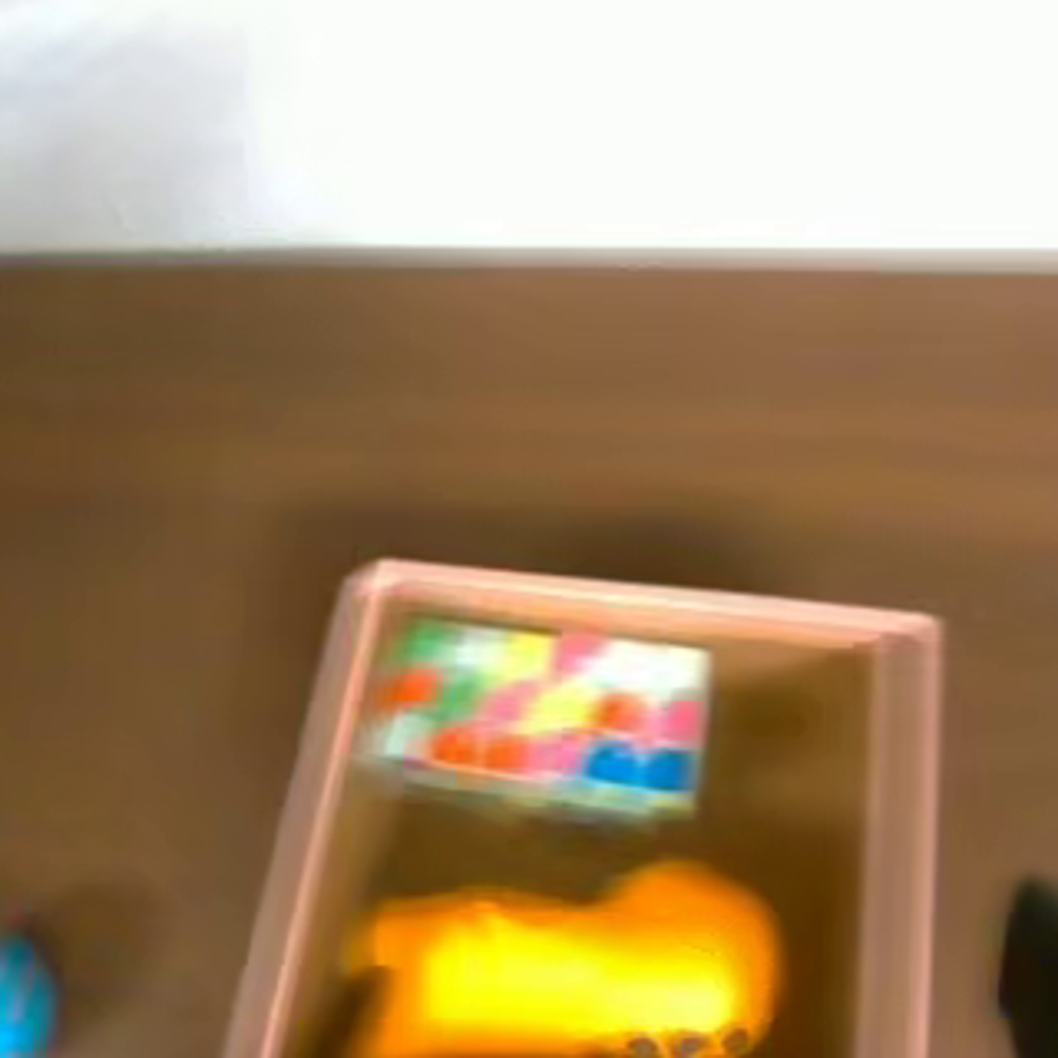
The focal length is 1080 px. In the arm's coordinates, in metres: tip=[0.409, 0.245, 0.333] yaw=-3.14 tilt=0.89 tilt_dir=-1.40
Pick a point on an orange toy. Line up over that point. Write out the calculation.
Orange toy: at (629, 983)
Spot straight below the gripper: (621, 1032)
Gap right in the image: about 0.004 m
Gap up in the image: about 0.014 m
Image right, in the arm's axes = (cos(yaw), sin(yaw)) = (cos(-3.14), sin(-3.14)) = (-1.000, -0.002)
Image up, in the arm's axes = (-sin(yaw), cos(yaw)) = (0.002, -1.000)
Move = gap right * image right + gap up * image up = 0.004 * (-1.000, -0.002) + 0.014 * (0.002, -1.000) = (-0.004, -0.014) m
Goal = tip + move = (0.409, 0.245) + (-0.004, -0.014) = (0.405, 0.231) m
Distance to move = sqrt((-0.004)^2 + (-0.014)^2) = 0.015 m
Lined up to begin with (within 0.02 m)? 0.015 < 0.02, so yes
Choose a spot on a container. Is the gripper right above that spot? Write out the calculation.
Container: at (811, 821)
Spot straight below the gripper: (621, 1032)
Gap right in the image: about 0.074 m
Gap up in the image: about 0.076 m
Image right, in the arm's axes = (cos(yaw), sin(yaw)) = (cos(-3.14), sin(-3.14)) = (-1.000, -0.002)
Image up, in the arm's axes = (-sin(yaw), cos(yaw)) = (0.002, -1.000)
Move = gap right * image right + gap up * image up = 0.074 * (-1.000, -0.002) + 0.076 * (0.002, -1.000) = (-0.074, -0.076) m
Goal = tip + move = (0.409, 0.245) + (-0.074, -0.076) = (0.335, 0.169) m
Distance to move = sqrt((-0.074)^2 + (-0.076)^2) = 0.106 m
Lined up (within 0.02 m)? 0.106 >= 0.02, so no
